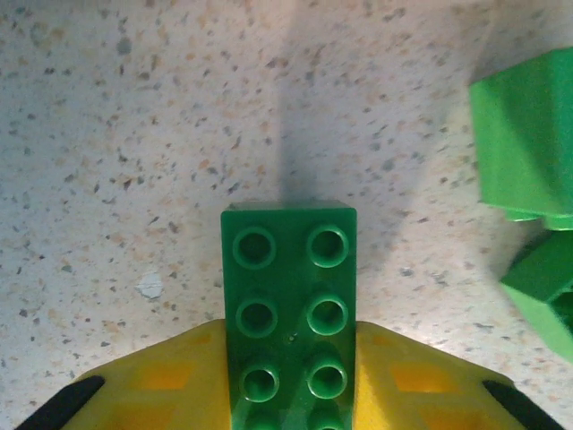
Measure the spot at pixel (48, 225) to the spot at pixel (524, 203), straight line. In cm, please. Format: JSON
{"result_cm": 13.6}
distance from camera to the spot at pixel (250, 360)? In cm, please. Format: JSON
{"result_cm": 8.4}
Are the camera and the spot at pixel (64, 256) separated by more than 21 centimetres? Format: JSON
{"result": false}
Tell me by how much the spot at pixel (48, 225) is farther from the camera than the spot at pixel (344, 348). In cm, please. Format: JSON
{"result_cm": 2.0}
